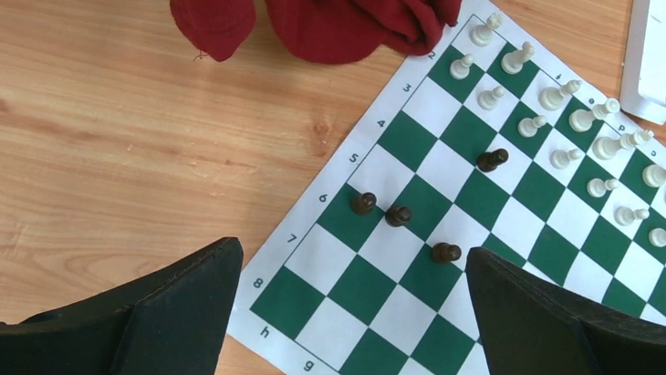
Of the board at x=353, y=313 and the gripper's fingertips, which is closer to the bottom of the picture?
The board at x=353, y=313 is nearer the bottom of the picture than the gripper's fingertips.
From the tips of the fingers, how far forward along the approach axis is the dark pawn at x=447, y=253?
0.069 meters more.
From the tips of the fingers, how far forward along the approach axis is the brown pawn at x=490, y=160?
0.136 meters more.
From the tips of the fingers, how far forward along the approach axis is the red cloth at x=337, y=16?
0.211 meters more.
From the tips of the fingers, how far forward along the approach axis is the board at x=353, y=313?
0.037 meters more.
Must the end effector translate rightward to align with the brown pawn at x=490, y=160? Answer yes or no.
yes
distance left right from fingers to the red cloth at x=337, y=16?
Should be 0.016 meters to the left.
